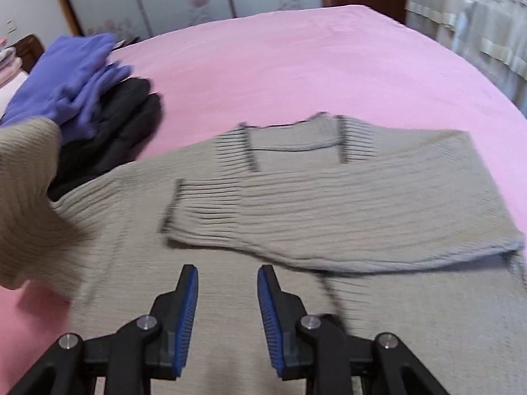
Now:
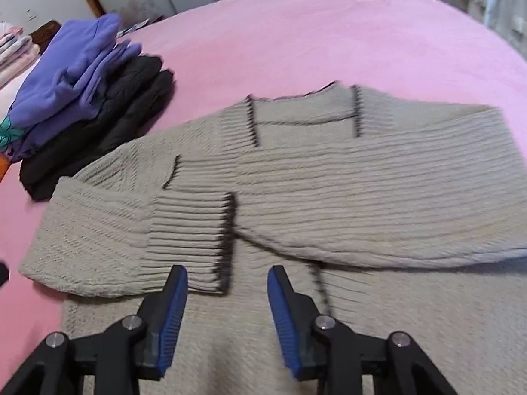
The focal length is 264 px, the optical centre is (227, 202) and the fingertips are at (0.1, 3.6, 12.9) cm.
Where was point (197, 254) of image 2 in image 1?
[207, 269]
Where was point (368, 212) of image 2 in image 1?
[361, 227]
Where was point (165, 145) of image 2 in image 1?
[164, 168]
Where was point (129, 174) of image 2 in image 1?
[128, 195]
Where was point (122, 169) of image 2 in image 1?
[120, 190]
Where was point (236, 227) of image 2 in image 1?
[248, 244]
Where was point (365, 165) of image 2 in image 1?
[354, 187]
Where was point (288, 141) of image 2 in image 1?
[283, 167]
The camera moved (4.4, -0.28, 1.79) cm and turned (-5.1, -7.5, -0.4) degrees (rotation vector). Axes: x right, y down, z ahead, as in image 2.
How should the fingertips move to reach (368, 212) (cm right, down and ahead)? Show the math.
In image 1: (361, 227)
Lens distortion: large, but it has little effect on this depth
With the camera's turn undone = (361, 227) rotated by (5.1, 7.5, 0.4) degrees = (407, 206)
Shift in x = 407 − 368 = 39 px
Pixels from centre = 407 − 227 = 180 px
Depth = (focal length × move right − pixels from centre × move ahead) / shift = (264 × 4.4 − 180 × 1.79) / 39 = (1161.6 − 322.2) / 39 = 839.4 / 39 = 21.5 cm
Right of the camera ≈ 12.8 cm
Down from the camera ≈ 0.9 cm
From the fingertips = (right, down, depth) − fingertips = (12.8, 0.9, 21.5) − (0.1, 3.6, 12.9) = (12.7, -2.7, 8.6) cm
If I closed now, would that point be between the fingertips? no
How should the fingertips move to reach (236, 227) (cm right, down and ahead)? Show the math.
In image 1: (248, 244)
Lens distortion: small
With the camera's turn undone = (248, 244) rotated by (5.1, 7.5, 0.4) degrees = (283, 221)
Shift in x = 283 − 236 = 47 px
Pixels from centre = 283 − 227 = 56 px
Depth = (focal length × move right − pixels from centre × move ahead) / shift = (264 × 4.4 − 56 × 1.79) / 47 = (1161.6 − 100.24) / 47 = 1061.36 / 47 = 22.6 cm
Right of the camera = (x − centre x) × depth / focal length = (236 − 227) × 22.6 / 264 = 0.8 cm
Down from the camera = (y − centre y) × depth / focal length = (227 − 202) × 22.6 / 264 = 2.1 cm
From the fingertips = (right, down, depth) − fingertips = (0.8, 2.1, 22.6) − (0.1, 3.6, 12.9) = (0.7, -1.5, 9.7) cm
If I closed now, would that point be between the fingertips? no
